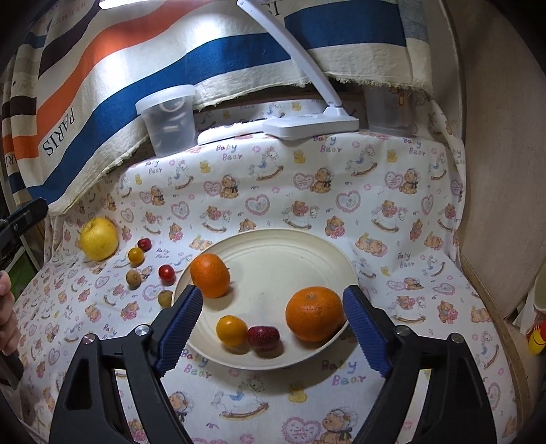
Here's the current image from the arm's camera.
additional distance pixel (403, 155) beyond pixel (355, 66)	6 cm.
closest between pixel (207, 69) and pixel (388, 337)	Pixel (388, 337).
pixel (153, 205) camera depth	32 cm.
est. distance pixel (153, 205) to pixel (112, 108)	19 cm.
